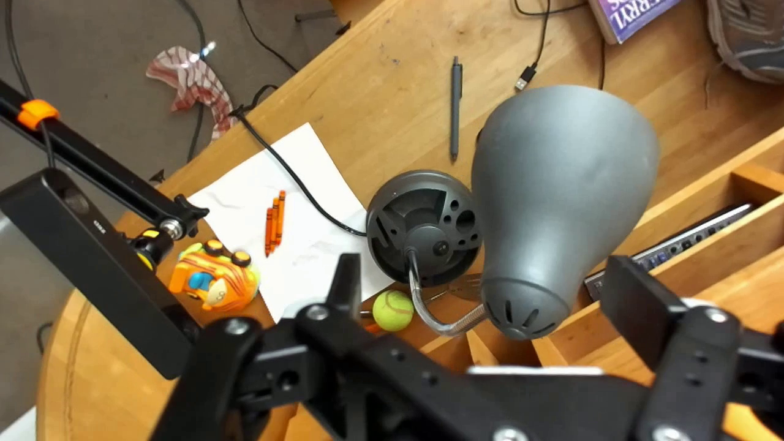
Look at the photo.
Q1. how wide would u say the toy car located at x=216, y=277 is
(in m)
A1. 0.119

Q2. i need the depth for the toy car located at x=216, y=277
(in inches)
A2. 25.5

